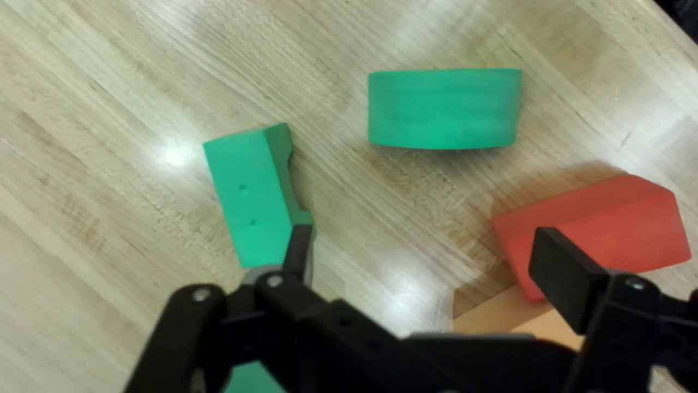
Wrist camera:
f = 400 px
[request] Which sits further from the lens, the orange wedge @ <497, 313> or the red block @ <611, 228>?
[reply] The orange wedge
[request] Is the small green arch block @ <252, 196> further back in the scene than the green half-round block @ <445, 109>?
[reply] Yes
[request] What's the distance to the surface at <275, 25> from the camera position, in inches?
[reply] Around 8.9in
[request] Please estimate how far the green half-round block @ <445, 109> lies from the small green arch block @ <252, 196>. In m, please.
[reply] Around 0.110m
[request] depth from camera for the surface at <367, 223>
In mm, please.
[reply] Around 249mm
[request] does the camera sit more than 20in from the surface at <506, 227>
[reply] No
